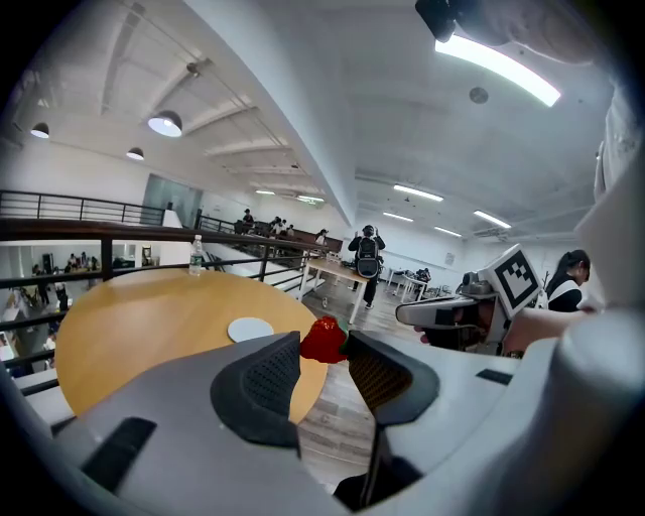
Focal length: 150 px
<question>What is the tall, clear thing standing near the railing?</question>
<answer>A plastic bottle</answer>
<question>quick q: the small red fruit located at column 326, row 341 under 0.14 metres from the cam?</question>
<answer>Yes</answer>
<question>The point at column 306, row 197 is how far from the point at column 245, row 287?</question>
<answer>I get 6.10 metres.</answer>
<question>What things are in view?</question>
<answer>A round wooden table, a clear bottle, a white disc, a red object in a gripper, black railings, ceiling lights, desks and several people.</answer>
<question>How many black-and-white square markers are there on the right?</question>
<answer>There is one black-and-white square marker.</answer>
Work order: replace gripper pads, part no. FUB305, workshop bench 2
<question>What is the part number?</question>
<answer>FUB305</answer>
